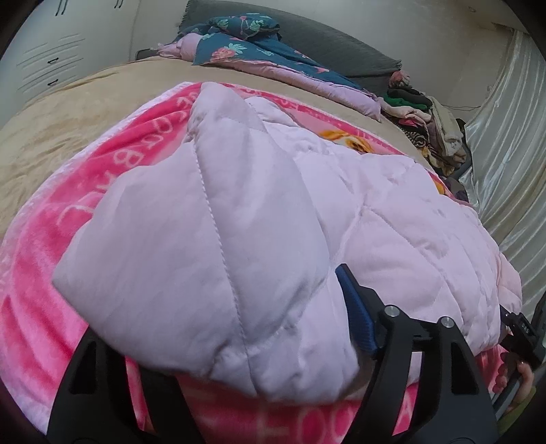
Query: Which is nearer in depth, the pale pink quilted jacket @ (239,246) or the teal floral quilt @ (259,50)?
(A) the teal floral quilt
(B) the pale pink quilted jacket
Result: B
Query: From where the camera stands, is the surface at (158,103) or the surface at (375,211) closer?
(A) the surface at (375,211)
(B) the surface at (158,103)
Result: A
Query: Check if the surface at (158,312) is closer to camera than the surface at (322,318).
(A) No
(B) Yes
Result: B
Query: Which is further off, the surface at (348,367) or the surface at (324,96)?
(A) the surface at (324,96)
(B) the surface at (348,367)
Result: A
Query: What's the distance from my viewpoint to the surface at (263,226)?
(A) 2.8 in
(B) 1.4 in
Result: A
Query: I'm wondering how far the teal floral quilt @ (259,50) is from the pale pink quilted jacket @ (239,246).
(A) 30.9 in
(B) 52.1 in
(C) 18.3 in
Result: B
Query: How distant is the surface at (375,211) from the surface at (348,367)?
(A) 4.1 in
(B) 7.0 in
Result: A
